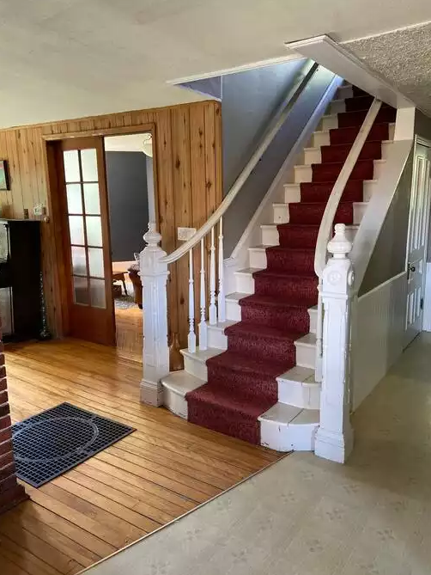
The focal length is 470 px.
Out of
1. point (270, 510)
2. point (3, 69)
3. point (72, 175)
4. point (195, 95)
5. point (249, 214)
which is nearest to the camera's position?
point (270, 510)

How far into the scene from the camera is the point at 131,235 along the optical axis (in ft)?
28.7

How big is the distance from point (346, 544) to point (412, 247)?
3000 millimetres

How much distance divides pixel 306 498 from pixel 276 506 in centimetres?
17

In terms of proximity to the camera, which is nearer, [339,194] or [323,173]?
[339,194]

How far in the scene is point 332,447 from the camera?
265 centimetres

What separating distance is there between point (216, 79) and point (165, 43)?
1.10 metres

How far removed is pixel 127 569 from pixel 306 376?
153 centimetres

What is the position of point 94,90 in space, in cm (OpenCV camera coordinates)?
(-83, -135, 324)

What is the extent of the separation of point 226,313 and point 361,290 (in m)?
1.09

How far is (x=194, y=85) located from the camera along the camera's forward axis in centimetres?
312

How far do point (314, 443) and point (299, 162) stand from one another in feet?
9.29

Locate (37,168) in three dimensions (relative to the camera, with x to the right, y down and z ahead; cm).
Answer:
(-185, -123, 490)

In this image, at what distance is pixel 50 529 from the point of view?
219 cm

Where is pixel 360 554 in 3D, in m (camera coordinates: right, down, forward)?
(0.61, 1.12, 1.97)

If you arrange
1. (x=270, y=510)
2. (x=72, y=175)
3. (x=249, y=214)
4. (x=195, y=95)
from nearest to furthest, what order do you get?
(x=270, y=510) → (x=195, y=95) → (x=249, y=214) → (x=72, y=175)

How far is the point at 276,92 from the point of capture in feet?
13.8

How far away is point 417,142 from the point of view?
3886mm

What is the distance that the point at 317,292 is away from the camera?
348 cm

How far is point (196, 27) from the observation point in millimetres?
2074

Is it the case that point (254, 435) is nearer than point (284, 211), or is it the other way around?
point (254, 435)

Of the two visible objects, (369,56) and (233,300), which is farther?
(233,300)

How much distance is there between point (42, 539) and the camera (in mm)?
2121
